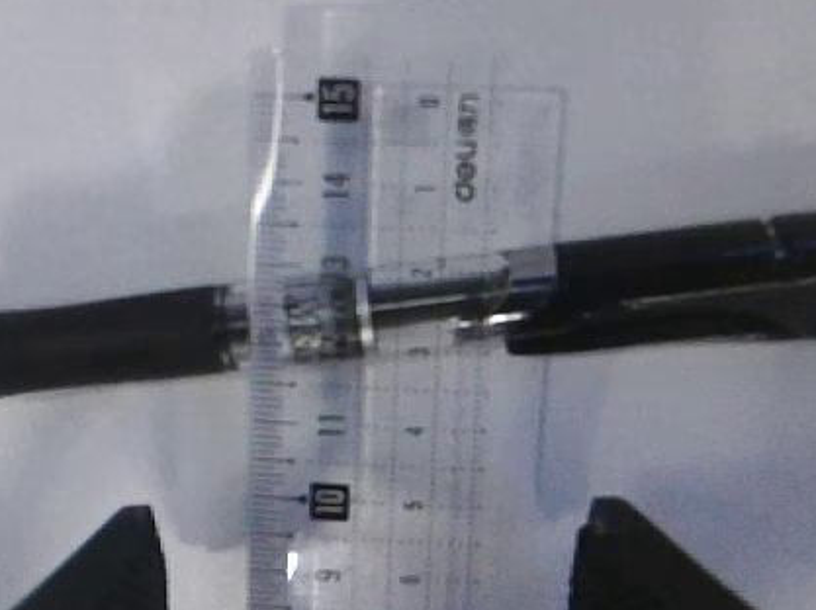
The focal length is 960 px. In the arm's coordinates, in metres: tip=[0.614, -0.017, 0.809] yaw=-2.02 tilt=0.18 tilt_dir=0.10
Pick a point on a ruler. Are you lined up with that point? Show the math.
Ruler: pixel (380, 481)
Where the gripper would land: (369, 488)
Offset right in the picture ≈ 0.001 m
Offset up in the picture ≈ 0.000 m
Picture right, in the arm's axes = (cos(yaw), sin(yaw)) = (cos(-2.02), sin(-2.02)) = (-0.434, -0.901)
Picture up, in the arm's axes = (-sin(yaw), cos(yaw)) = (0.901, -0.434)
Move = offset right * picture right + offset up * picture up = 0.001 * (-0.434, -0.901) + 0.000 * (0.901, -0.434) = (0.000, -0.001) m
Goal = tip + move = (0.614, -0.017) + (0.000, -0.001) = (0.614, -0.018) m
Length of the move = sqrt(0.000^2 + (-0.001)^2) = 0.001 m
Lined up (within 0.02 m)? 0.001 < 0.02, so yes
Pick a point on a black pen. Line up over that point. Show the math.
Black pen: pixel (388, 311)
Where the gripper would land: (369, 488)
Offset right in the picture ≈ 0.003 m
Offset up in the picture ≈ 0.027 m
Picture right, in the arm's axes = (cos(yaw), sin(yaw)) = (cos(-2.02), sin(-2.02)) = (-0.434, -0.901)
Picture up, in the arm's axes = (-sin(yaw), cos(yaw)) = (0.901, -0.434)
Move = offset right * picture right + offset up * picture up = 0.003 * (-0.434, -0.901) + 0.027 * (0.901, -0.434) = (0.023, -0.014) m
Goal = tip + move = (0.614, -0.017) + (0.023, -0.014) = (0.637, -0.031) m
Length of the move = sqrt(0.023^2 + (-0.014)^2) = 0.027 m
Lined up to begin with (within 0.02 m)? 0.027 >= 0.02, so no
